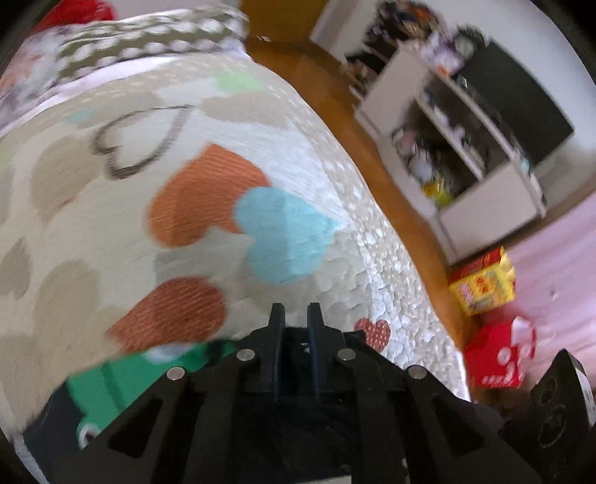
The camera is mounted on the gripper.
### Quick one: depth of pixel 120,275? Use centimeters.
~13.6 centimetres.

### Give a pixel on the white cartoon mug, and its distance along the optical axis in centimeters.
White cartoon mug not visible.

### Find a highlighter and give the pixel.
Can't see any highlighter.

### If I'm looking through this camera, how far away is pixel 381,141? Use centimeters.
~126.5 centimetres.

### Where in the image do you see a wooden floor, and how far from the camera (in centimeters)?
391,185, 119.5 centimetres

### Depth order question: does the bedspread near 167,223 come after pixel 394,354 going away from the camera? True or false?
False.

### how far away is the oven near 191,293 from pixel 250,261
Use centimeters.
Oven not found.

